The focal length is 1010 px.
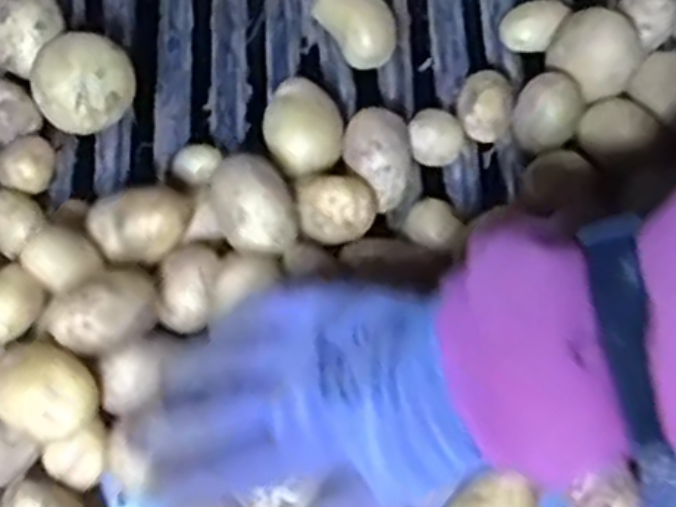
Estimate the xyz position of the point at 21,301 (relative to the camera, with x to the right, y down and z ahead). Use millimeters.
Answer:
(-147, 23, 464)

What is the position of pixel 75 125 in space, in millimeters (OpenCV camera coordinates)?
(-136, -66, 519)

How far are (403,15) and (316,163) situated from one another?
4.77 inches

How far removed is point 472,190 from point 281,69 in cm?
12.4

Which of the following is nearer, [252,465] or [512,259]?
[512,259]

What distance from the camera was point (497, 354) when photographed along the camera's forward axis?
33.2cm

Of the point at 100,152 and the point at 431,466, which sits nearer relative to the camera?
the point at 431,466

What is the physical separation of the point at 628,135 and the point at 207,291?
0.729ft

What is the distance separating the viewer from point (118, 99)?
51.3 cm

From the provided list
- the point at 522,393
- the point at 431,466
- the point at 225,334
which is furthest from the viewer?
the point at 225,334

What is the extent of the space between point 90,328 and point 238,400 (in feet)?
0.240

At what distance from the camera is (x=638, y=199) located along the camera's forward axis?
505mm

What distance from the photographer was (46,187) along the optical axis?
511 mm

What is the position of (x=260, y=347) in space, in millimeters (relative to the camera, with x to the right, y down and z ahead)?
(-32, 39, 423)

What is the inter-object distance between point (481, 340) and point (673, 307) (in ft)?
0.200

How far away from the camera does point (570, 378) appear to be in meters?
0.326

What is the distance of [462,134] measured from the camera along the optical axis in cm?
53.1

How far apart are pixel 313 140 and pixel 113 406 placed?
16.6 centimetres

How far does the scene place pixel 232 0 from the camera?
1.888 ft

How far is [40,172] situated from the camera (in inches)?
20.11

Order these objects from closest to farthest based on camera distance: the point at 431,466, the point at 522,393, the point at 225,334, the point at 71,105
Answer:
the point at 522,393 → the point at 431,466 → the point at 225,334 → the point at 71,105

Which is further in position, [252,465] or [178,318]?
[178,318]

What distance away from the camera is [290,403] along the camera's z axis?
0.399 metres
